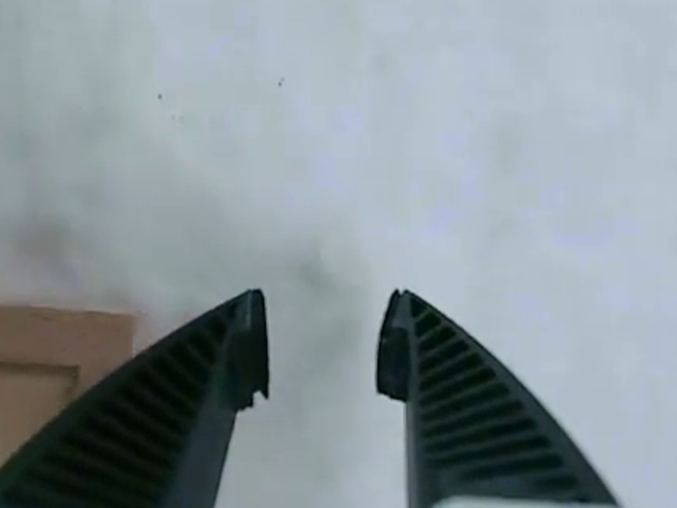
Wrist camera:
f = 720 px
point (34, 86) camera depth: 136 mm
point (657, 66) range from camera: 151 mm
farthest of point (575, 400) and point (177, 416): point (575, 400)
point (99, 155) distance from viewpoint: 140 mm
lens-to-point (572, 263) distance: 153 mm
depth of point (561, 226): 152 mm
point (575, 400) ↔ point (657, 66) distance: 72 mm
